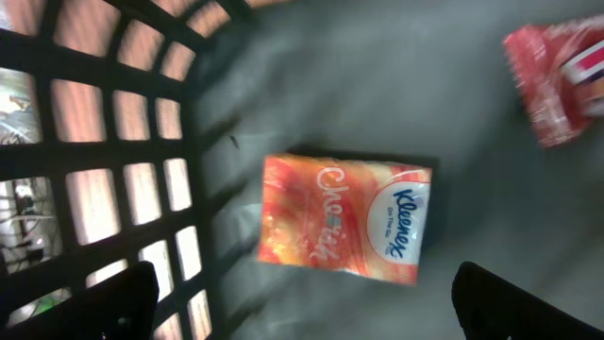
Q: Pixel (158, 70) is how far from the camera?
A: around 13.6 cm
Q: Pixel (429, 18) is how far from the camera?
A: around 14.9 cm
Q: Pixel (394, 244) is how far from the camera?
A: around 13.1 cm
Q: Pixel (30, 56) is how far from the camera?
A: around 8.9 cm
